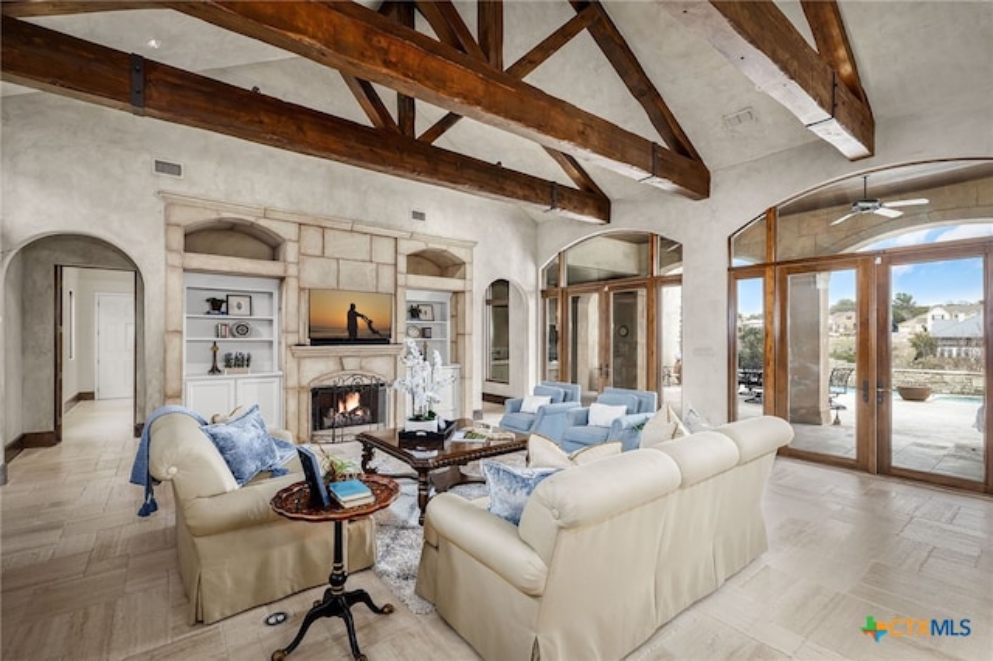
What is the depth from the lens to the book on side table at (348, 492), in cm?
222.9
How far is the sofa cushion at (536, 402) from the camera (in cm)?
600.0
